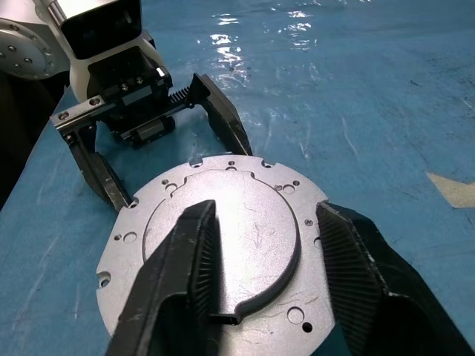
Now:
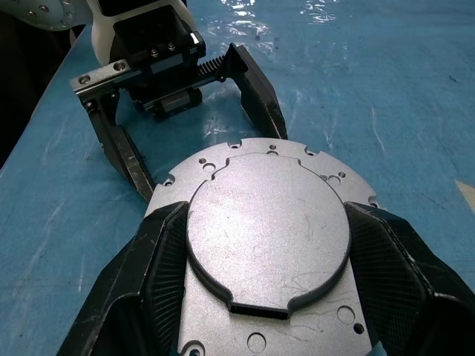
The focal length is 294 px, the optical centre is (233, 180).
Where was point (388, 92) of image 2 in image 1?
[356, 101]
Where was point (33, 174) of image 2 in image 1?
[28, 214]
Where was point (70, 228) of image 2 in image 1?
[65, 260]
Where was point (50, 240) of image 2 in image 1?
[46, 273]
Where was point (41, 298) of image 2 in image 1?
[38, 329]
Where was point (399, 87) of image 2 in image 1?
[366, 96]
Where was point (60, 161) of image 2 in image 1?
[54, 199]
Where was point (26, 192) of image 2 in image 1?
[22, 231]
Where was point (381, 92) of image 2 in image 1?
[349, 102]
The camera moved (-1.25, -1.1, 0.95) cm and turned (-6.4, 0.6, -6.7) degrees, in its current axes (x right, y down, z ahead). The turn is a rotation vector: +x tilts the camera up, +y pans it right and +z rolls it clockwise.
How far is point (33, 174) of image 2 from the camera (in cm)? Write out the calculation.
Match in image 1: (28, 214)
Lens distortion: small
Without the rotation = (28, 214) rotated by (6.4, -0.6, 6.7) degrees = (23, 157)
Shift in y = 157 - 174 = -17 px
Pixels from centre = 157 - 180 = -23 px
Depth = (focal length · move down - pixels from centre · move ahead) / shift = (294 · (-1.1) - (-23) · 0.95) / (-17) = (-323.4 - (-21.85)) / (-17) = -301.55 / (-17) = 17.7 cm
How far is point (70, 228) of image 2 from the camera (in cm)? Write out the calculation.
Match in image 1: (65, 260)
Lens distortion: small
Without the rotation = (65, 260) rotated by (6.4, -0.6, 6.7) degrees = (58, 206)
Shift in y = 206 - 228 = -22 px
Pixels from centre = 206 - 180 = 26 px
Depth = (focal length · move down - pixels from centre · move ahead) / shift = (294 · (-1.1) - 26 · 0.95) / (-22) = (-323.4 - 24.7) / (-22) = -348.1 / (-22) = 15.8 cm
